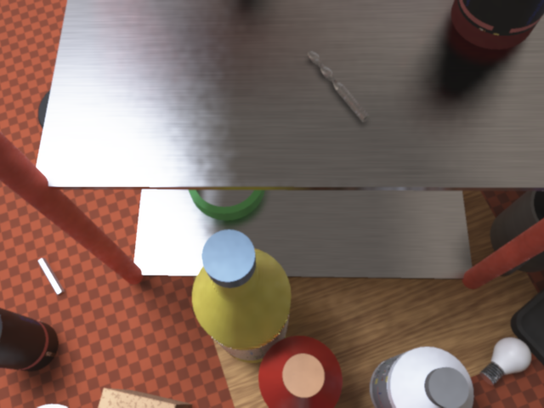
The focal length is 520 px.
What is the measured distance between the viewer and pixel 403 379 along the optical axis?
43.9 cm

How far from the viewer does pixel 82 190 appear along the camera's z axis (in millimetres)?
631

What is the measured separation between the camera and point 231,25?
387 mm

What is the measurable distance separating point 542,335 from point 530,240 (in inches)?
7.31

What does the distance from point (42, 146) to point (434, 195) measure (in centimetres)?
43.9

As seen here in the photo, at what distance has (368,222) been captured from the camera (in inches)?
23.86

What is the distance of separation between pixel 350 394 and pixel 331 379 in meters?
0.154

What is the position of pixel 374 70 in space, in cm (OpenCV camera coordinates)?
(7.2, -9.5, 37.2)

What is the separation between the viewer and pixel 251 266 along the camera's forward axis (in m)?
0.286

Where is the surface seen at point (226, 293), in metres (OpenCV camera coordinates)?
(-0.028, 0.055, 0.318)

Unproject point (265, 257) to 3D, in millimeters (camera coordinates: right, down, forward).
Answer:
(-5, 41, 390)

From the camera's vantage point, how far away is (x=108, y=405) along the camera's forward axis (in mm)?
452

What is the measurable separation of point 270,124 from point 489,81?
155mm

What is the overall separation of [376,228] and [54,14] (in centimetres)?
53.8

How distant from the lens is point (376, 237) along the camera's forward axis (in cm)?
59.9

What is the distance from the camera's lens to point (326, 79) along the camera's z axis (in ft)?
1.211

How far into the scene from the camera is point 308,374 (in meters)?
0.375

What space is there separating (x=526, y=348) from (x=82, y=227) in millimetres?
442
